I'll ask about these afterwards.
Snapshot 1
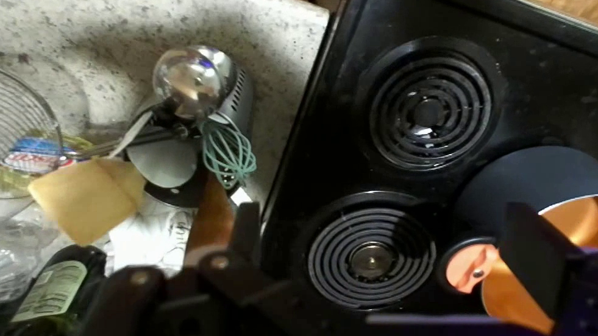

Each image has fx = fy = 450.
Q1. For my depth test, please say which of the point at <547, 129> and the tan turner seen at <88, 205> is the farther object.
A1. the point at <547, 129>

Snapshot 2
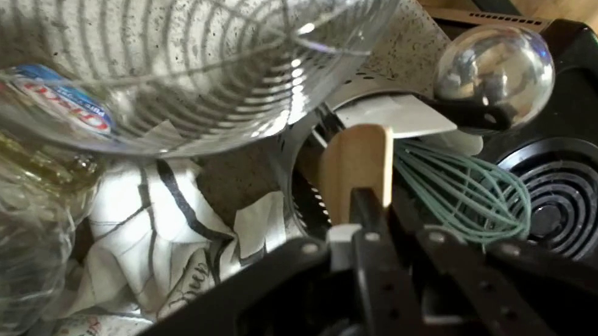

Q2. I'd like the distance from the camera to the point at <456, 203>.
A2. 11 inches

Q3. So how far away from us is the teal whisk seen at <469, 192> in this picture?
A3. 10 inches

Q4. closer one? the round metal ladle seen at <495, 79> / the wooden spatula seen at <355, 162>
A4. the wooden spatula

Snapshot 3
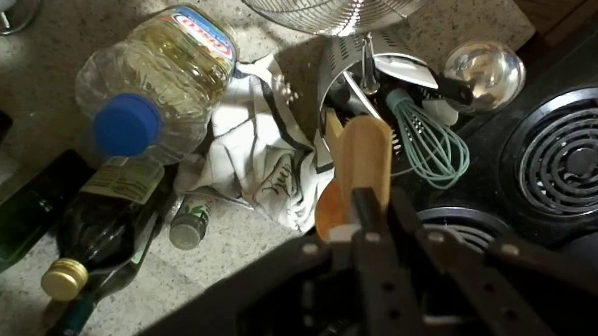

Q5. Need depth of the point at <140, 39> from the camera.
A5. 15 inches

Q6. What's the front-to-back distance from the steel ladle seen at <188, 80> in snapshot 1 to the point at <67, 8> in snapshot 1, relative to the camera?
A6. 7 inches

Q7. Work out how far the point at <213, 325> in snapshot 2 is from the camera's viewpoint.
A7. 4 inches

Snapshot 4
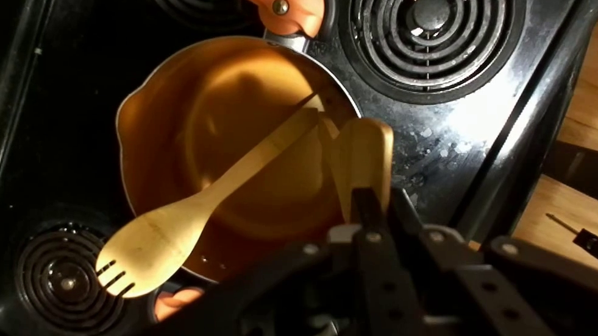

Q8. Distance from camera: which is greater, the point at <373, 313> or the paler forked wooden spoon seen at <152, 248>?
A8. the paler forked wooden spoon seen at <152, 248>

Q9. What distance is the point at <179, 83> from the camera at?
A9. 18 inches

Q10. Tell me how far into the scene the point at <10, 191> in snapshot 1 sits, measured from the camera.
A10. 19 inches

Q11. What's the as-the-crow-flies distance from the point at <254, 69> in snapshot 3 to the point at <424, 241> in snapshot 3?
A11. 17 inches

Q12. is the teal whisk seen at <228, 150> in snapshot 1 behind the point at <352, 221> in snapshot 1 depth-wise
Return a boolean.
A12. false

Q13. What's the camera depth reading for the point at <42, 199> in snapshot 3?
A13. 21 inches

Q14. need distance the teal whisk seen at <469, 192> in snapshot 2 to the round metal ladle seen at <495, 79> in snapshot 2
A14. 3 inches

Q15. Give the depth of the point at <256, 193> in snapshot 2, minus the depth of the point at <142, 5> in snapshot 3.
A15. -3 inches

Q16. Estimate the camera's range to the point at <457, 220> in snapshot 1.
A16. 23 inches

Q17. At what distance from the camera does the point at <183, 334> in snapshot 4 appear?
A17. 3 inches

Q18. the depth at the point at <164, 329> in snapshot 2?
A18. 4 inches

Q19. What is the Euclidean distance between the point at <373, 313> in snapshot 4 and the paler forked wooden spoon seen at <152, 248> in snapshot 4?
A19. 13 inches

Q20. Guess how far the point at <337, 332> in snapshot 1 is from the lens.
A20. 3 inches

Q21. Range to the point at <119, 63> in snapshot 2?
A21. 15 inches

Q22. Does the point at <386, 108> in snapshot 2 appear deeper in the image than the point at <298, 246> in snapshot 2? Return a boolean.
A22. true

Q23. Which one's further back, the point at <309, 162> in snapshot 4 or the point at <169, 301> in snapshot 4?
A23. the point at <309, 162> in snapshot 4

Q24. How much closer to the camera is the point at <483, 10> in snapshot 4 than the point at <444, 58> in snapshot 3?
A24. 4 inches

